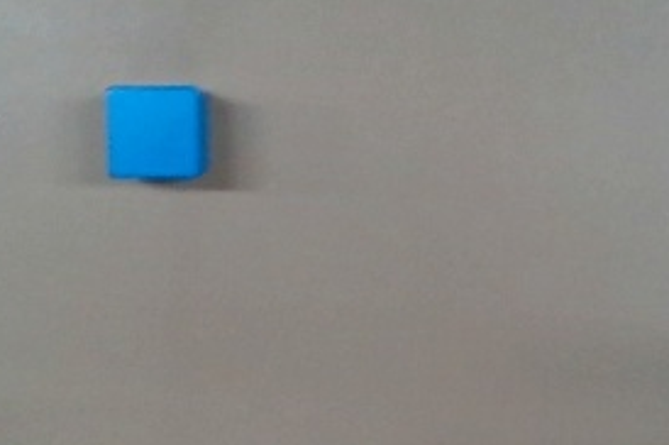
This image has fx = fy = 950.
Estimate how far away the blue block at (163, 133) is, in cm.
51.2
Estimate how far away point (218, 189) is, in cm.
56.5
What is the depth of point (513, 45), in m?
0.548
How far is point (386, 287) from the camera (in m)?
0.574
